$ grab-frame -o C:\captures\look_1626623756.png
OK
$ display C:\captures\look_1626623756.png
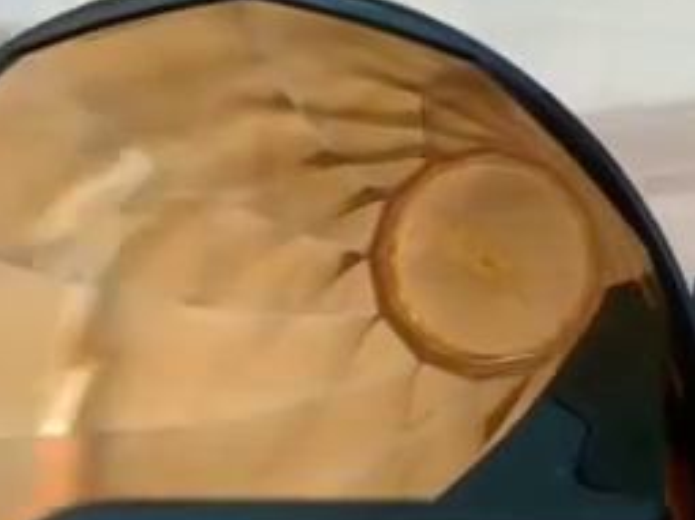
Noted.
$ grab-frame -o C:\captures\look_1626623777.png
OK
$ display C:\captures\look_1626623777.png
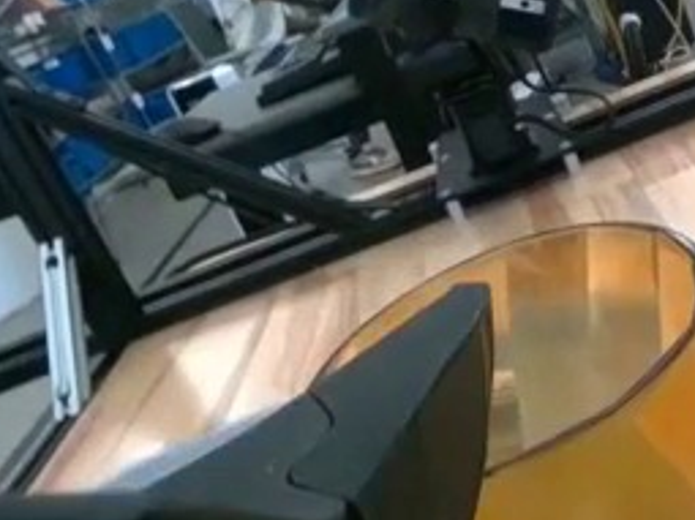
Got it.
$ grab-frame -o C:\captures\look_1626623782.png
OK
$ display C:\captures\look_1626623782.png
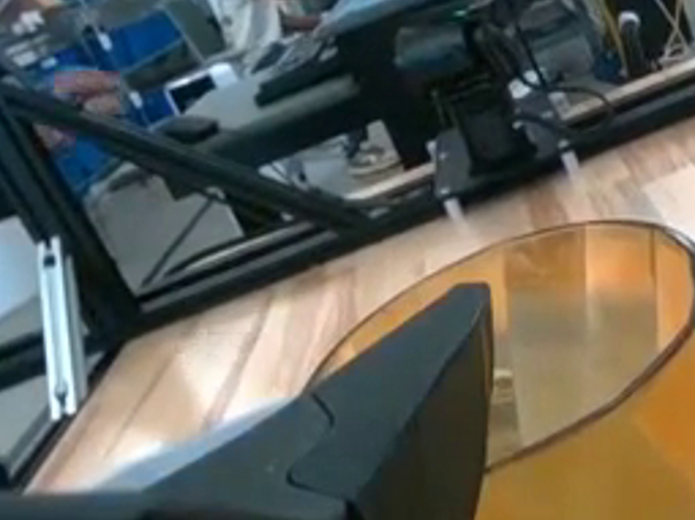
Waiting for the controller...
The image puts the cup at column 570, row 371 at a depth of 192 millimeters.
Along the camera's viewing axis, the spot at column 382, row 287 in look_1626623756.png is 145 millimeters out.
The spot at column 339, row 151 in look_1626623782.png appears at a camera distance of 1299 millimeters.
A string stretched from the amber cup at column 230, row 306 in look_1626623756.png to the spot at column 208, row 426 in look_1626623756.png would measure 18 millimeters.
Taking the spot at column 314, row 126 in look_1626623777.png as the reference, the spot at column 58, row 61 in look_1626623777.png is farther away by 3667 millimeters.
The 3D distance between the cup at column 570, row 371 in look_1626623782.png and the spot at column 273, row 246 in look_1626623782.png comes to 655 millimeters.
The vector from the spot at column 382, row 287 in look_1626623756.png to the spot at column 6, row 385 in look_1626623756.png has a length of 55 millimeters.
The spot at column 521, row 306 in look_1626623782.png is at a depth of 200 millimeters.
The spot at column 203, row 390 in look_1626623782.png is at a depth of 664 millimeters.
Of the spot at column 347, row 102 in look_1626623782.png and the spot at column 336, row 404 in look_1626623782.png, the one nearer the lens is the spot at column 336, row 404 in look_1626623782.png.
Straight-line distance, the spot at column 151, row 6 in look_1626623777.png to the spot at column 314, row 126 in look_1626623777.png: 3813 millimeters.
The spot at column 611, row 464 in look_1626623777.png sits 133 millimeters from the camera.
